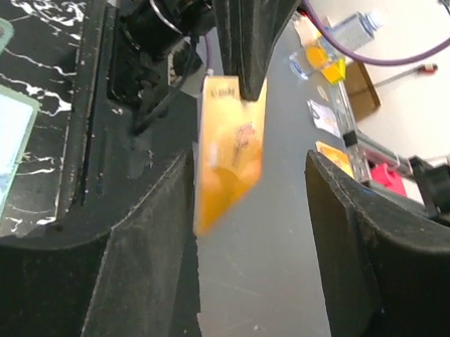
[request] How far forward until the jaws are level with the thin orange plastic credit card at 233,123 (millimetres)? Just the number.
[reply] 12
